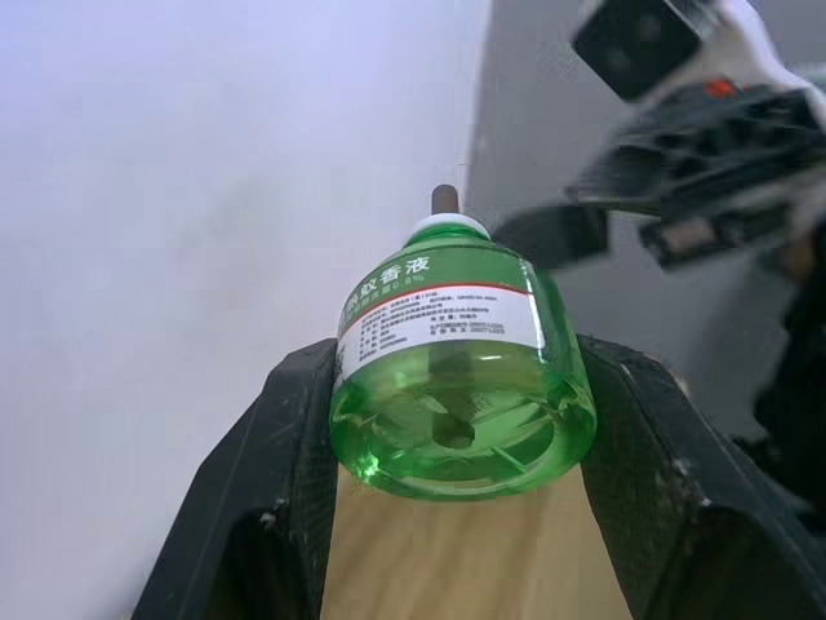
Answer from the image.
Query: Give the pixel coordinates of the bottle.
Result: (460, 375)
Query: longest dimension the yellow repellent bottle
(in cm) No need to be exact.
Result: not visible
